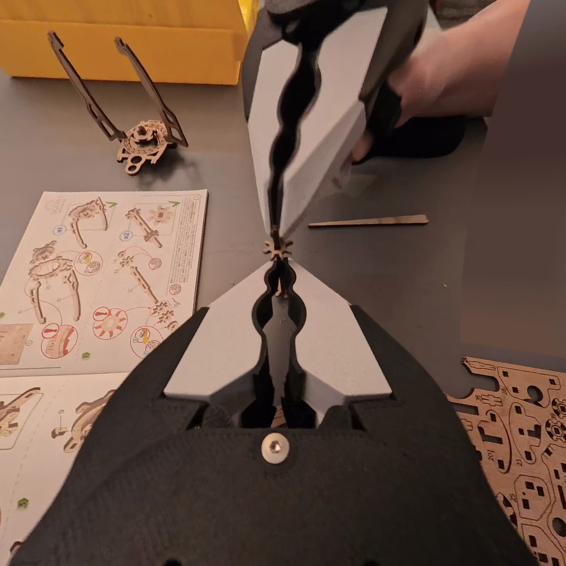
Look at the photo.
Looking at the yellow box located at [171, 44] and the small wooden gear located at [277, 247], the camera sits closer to the small wooden gear.
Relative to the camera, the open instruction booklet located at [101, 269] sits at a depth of 18.2 centimeters.
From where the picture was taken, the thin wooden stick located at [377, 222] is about 20.4 centimeters away.
